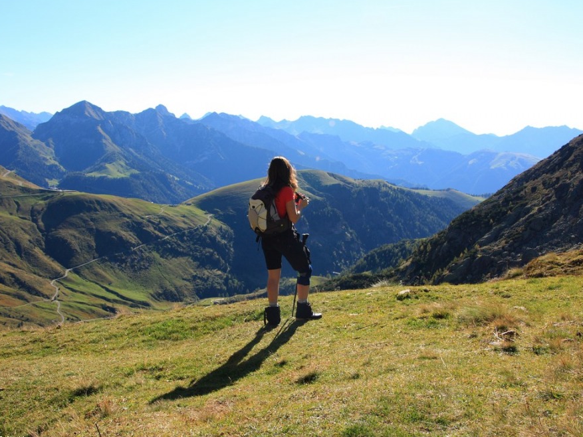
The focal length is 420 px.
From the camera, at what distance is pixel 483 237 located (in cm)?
7477

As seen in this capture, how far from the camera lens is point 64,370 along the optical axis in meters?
10.6

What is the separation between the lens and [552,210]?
70.3m

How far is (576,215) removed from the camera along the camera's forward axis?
2604 inches

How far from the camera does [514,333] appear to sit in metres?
8.94

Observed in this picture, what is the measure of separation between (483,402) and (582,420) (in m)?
1.29

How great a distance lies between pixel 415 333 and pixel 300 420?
5106 millimetres

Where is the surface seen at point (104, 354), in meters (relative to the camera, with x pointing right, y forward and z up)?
(-5.77, 12.75, -4.20)

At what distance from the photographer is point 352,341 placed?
34.3 feet

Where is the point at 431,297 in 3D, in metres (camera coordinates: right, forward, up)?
(4.82, 14.50, -2.71)

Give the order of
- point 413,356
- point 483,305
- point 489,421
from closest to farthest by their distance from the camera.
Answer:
point 489,421 → point 413,356 → point 483,305

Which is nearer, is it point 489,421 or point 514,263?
point 489,421

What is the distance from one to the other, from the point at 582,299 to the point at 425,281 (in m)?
47.6

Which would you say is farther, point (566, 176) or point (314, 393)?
point (566, 176)

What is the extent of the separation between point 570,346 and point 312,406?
4.87m

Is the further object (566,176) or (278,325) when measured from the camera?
(566,176)

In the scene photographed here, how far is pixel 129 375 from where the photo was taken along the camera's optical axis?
33.2ft

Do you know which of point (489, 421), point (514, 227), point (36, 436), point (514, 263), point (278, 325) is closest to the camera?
point (489, 421)

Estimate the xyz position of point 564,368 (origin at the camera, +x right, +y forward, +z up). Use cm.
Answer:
(418, 652, -230)

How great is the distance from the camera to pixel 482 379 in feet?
22.2

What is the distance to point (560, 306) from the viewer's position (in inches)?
431

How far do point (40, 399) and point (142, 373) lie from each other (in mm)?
2187

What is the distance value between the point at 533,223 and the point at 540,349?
228 feet
